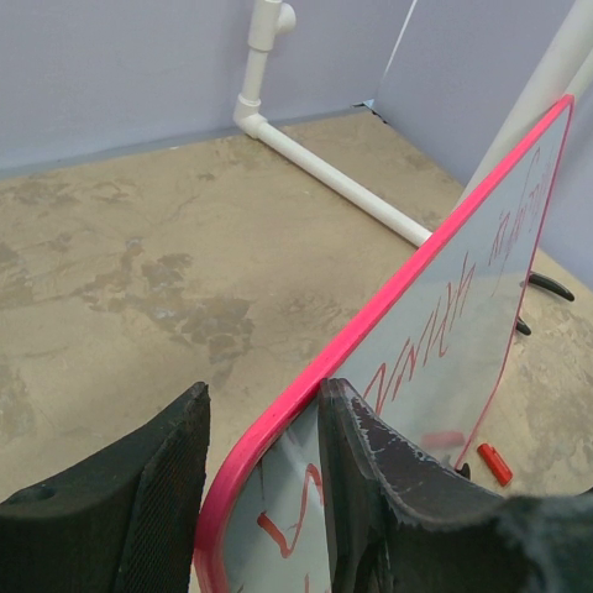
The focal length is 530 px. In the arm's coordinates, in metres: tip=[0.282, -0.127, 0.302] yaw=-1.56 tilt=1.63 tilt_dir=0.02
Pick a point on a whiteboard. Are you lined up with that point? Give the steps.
Whiteboard: at (418, 351)
Going straight down, the gripper lands at: (272, 388)
Error right in the picture ≈ 0.071 m
Error up in the picture ≈ 0.057 m
Picture right, in the arm's axes = (cos(yaw), sin(yaw)) = (cos(-1.56), sin(-1.56)) = (0.011, -1.000)
Picture up, in the arm's axes = (-sin(yaw), cos(yaw)) = (1.000, 0.011)
Move = error right × picture right + error up × picture up = 0.071 × (0.011, -1.000) + 0.057 × (1.000, 0.011) = (0.058, -0.070) m
Goal = tip + move = (0.282, -0.127) + (0.058, -0.070) = (0.340, -0.197) m
Distance to move = √(0.058² + (-0.070)²) = 0.091 m
Lined up (within 0.02 m)? 0.091 ≥ 0.02, so no
